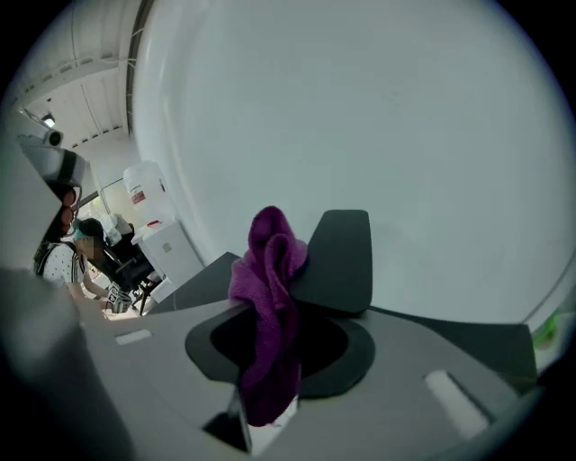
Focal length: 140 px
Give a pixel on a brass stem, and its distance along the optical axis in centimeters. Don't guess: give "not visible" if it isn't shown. not visible
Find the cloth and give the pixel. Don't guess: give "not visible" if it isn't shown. x=270, y=298
